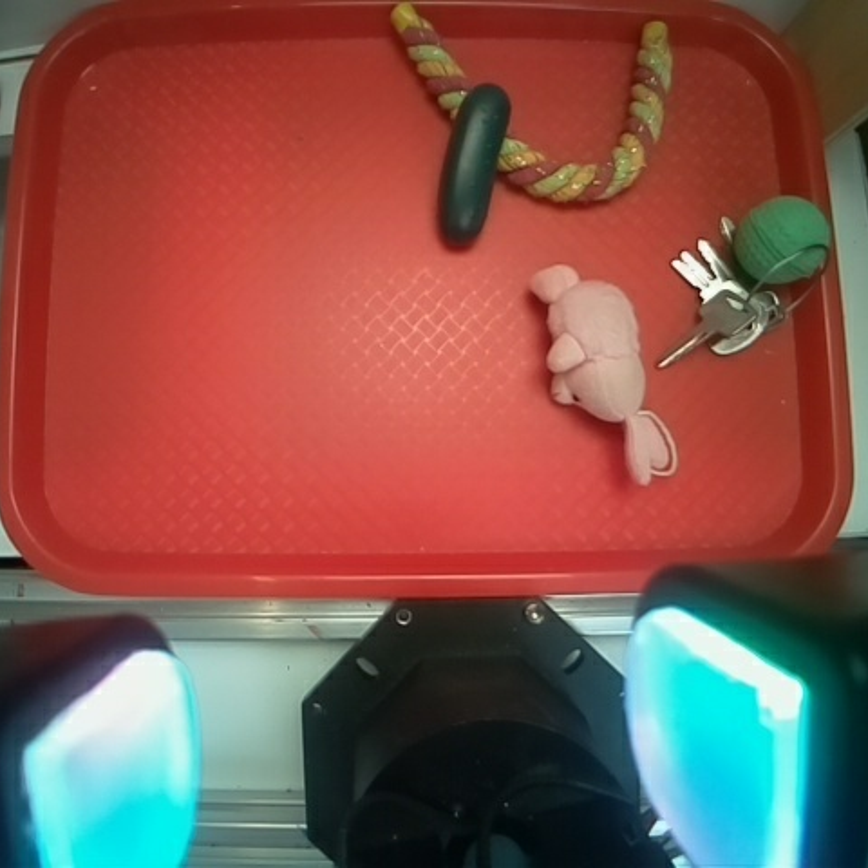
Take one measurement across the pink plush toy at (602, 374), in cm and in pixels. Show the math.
True size ≈ 4.2 cm
Opposite edges: (549, 390), (643, 363)
Size in pixels = sqrt((643 - 549)^2 + (390 - 363)^2) = 98 px
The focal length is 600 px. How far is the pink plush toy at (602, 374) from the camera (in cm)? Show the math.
Distance from the camera = focal length * true size / size in pixels = 600 * 4.2 / 98 = 25.7 cm
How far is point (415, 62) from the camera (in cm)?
28.9
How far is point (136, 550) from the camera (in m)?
0.279
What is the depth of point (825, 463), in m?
0.280
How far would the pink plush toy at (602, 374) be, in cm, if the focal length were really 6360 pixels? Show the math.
Distance from the camera = focal length * true size / size in pixels = 6360 * 4.2 / 98 = 272.6 cm
